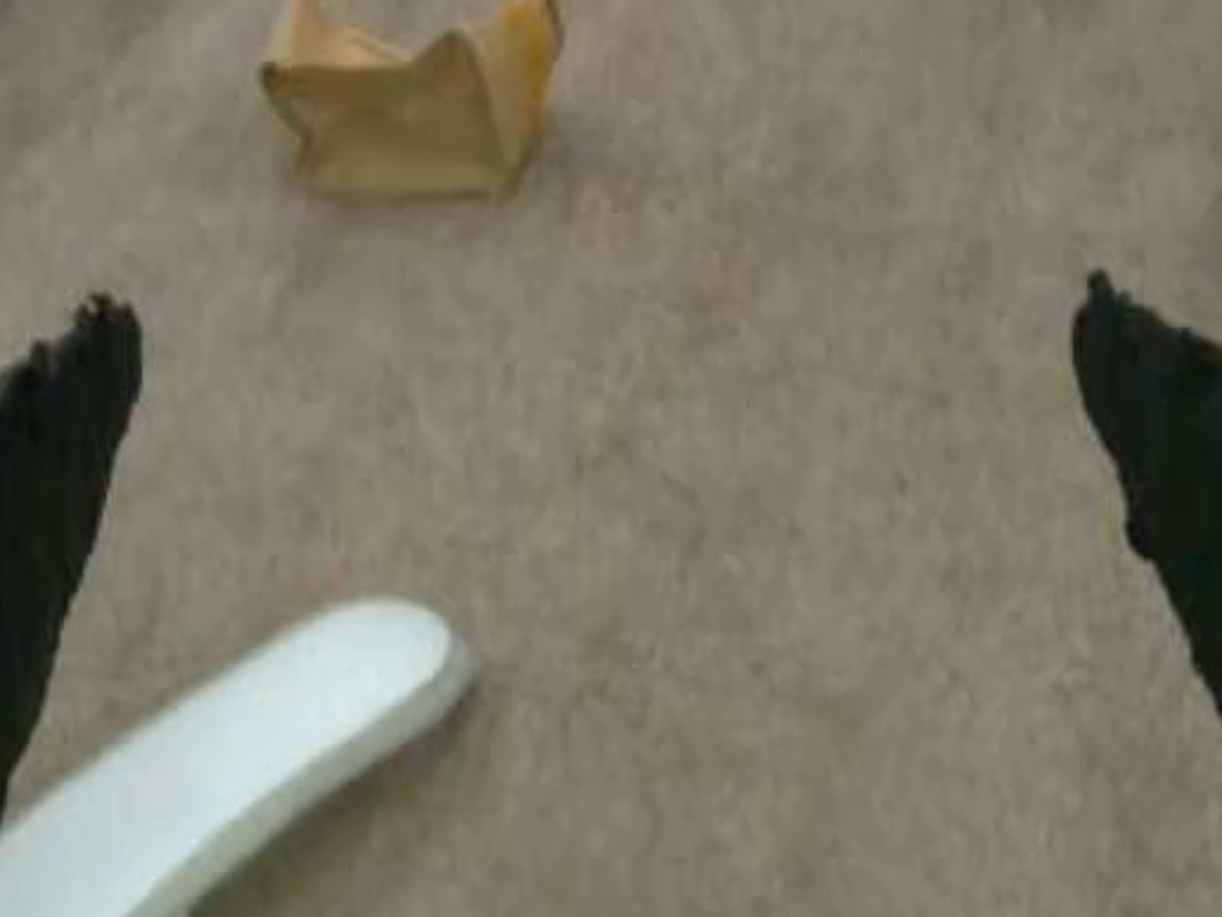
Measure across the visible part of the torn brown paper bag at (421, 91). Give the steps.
Actual size: about 16.0 cm
Opposite edges: (266, 94), (550, 89)
Apparent size = sqrt((550 - 266)^2 + (94 - 89)^2) = 284 px
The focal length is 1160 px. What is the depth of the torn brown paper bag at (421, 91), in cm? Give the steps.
Distance = focal length * actual size / apparent size = 1160 * 16.0 / 284 = 65.4 cm
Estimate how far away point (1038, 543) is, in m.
0.482
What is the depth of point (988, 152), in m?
0.638
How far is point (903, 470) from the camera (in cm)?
51.5
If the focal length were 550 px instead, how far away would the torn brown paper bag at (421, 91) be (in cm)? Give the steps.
Distance = focal length * actual size / apparent size = 550 * 16.0 / 284 = 31.0 cm
